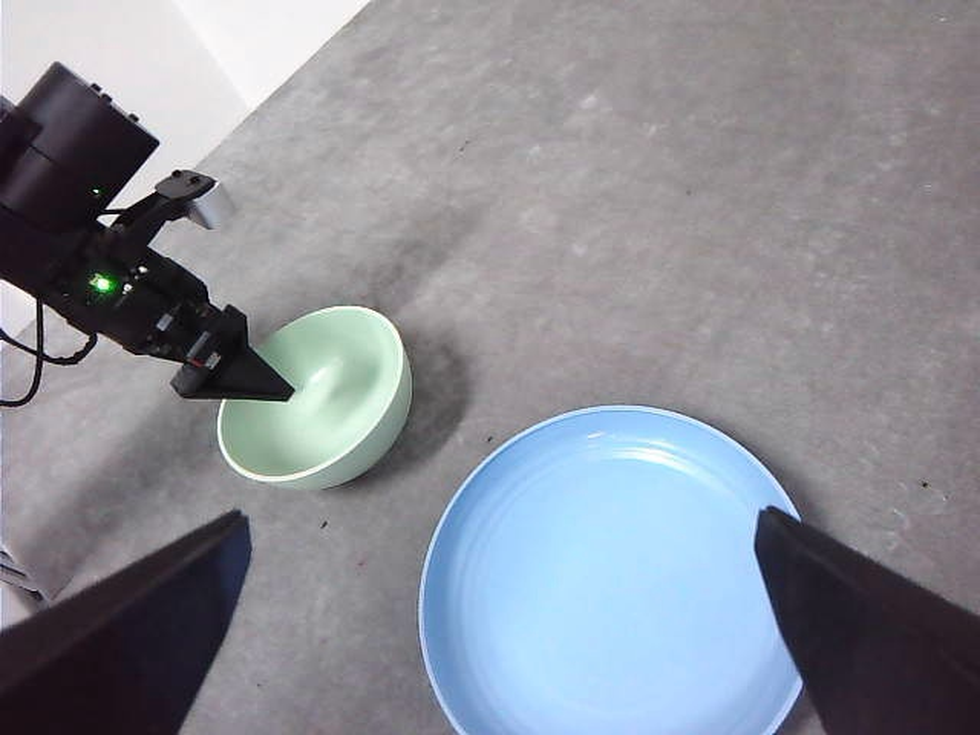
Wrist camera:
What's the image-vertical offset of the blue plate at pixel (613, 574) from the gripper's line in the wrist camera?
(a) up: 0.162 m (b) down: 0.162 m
b
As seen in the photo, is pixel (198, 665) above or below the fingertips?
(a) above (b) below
b
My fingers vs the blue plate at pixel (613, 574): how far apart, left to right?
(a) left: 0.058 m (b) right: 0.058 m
b
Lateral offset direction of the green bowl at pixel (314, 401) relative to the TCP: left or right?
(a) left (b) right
a
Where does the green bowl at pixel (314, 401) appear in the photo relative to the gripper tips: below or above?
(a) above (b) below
a
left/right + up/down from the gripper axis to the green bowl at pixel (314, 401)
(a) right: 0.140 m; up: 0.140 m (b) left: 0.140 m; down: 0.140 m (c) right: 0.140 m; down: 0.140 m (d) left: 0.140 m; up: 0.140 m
b
